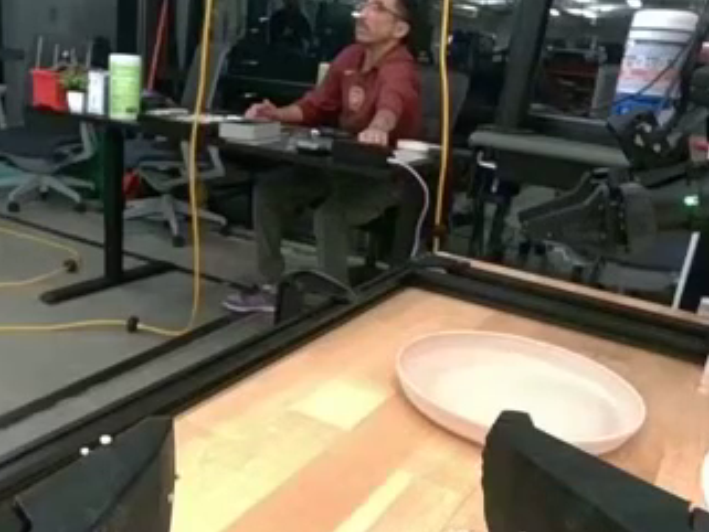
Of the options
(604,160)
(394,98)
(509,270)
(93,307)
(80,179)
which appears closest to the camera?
(509,270)

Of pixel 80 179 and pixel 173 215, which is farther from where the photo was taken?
pixel 80 179

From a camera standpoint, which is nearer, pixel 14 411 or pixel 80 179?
pixel 14 411

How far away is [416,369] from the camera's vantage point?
0.592 metres

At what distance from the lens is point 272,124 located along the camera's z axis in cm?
233.1

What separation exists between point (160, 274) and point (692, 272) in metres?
2.443

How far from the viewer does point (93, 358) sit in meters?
2.207

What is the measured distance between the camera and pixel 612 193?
0.612 meters

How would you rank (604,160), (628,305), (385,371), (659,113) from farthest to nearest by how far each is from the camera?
(604,160), (628,305), (659,113), (385,371)

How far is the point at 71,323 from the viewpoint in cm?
245.8

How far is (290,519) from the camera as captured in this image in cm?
38.6

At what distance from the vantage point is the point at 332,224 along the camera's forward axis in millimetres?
2307

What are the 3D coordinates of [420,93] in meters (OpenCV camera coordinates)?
(0.202, -0.545, 2.379)

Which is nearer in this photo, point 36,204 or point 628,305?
point 628,305

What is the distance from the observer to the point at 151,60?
3494mm

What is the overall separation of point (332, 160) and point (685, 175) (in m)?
1.486

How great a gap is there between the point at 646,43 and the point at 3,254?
105.92 inches

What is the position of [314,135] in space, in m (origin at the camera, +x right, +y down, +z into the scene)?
(-0.132, -0.404, 2.284)

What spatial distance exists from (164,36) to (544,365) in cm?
329.8

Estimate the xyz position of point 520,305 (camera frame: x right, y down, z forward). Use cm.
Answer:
(17.6, 4.5, 79.9)

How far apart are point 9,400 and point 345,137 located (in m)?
1.258

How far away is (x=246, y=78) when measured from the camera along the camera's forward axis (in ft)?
11.969

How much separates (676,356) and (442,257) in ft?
0.963
